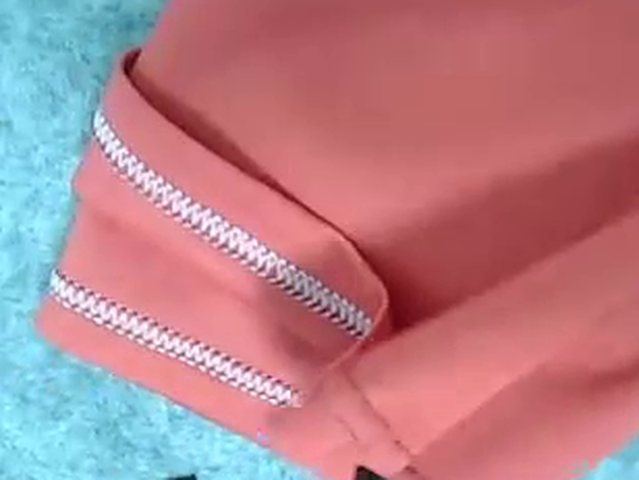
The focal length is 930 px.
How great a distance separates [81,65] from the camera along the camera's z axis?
22.2cm

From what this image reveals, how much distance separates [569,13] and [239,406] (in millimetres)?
112

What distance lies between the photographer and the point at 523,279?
20.7 cm

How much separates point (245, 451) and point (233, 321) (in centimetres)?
3.9

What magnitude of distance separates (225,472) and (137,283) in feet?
0.18

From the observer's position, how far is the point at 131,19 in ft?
0.72

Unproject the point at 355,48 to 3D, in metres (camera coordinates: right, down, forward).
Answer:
(0.008, -0.041, 0.210)

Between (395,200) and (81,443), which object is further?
(81,443)

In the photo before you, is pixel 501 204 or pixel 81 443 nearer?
pixel 501 204

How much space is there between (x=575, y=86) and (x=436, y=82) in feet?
0.09

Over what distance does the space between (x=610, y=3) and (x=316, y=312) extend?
89mm

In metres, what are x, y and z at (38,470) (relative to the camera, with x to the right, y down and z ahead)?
(-0.076, 0.062, 0.243)

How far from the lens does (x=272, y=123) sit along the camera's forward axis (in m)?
0.21

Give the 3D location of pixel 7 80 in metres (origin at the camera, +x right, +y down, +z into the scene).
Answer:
(-0.075, -0.038, 0.225)

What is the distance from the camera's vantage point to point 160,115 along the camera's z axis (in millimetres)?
213

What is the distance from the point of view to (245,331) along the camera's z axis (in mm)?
218

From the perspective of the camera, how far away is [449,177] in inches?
8.36

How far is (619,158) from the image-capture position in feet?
0.68

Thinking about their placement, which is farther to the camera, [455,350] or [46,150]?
[46,150]

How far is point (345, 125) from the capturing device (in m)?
0.21

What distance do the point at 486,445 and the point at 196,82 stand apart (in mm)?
106
